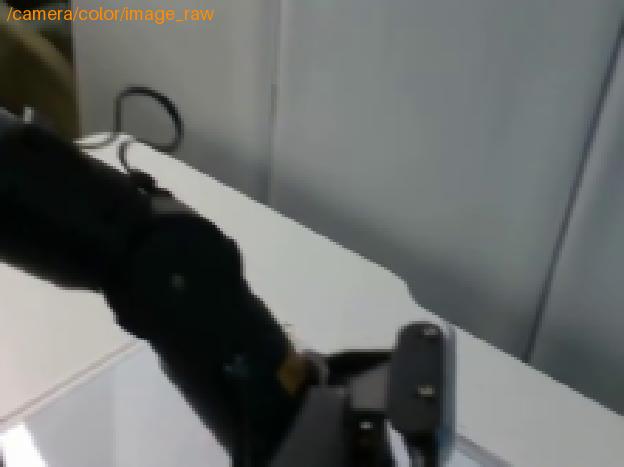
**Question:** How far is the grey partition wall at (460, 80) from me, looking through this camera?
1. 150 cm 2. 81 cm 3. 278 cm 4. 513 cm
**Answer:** 2

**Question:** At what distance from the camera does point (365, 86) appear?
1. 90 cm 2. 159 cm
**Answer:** 1

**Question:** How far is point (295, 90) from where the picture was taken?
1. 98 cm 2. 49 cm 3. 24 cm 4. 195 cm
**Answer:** 1

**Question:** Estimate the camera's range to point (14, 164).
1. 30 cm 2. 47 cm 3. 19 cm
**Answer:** 1

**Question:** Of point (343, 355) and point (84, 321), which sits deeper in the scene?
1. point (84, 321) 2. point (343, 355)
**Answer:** 1

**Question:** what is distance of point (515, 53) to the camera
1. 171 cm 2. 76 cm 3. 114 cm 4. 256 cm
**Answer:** 2

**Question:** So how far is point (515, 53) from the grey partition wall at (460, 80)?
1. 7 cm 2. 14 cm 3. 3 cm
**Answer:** 1

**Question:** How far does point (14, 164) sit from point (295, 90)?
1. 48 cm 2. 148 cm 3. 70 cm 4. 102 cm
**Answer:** 3

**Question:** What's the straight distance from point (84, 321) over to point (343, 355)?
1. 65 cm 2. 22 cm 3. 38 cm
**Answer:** 3

